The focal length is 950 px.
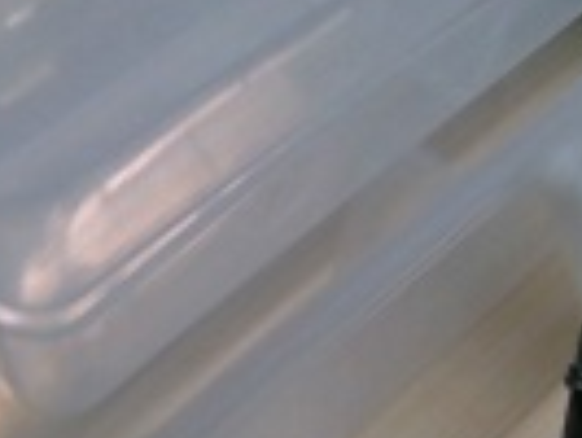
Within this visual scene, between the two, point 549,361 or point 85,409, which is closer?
point 85,409

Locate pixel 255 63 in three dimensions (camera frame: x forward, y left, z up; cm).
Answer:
(31.8, 1.3, 5.0)

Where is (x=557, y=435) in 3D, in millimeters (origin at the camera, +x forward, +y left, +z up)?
(251, -66, -55)

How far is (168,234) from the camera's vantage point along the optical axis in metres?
0.269

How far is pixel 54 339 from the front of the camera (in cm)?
24.8

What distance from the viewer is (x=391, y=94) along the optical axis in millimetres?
315

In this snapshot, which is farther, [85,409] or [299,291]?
[299,291]

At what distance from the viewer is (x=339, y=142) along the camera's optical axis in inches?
11.89

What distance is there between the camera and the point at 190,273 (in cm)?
26.8

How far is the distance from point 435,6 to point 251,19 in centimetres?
6.1

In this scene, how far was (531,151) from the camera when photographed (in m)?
0.180

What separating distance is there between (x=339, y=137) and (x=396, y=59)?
0.038 metres

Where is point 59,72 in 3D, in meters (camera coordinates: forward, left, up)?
(0.311, 0.076, 0.048)

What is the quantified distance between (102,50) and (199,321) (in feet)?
0.357

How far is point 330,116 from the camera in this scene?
1.010 feet

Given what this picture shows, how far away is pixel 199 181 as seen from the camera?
0.947 feet

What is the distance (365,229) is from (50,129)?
102 millimetres

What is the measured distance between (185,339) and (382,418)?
0.182ft

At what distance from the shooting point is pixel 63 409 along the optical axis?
9.48 inches
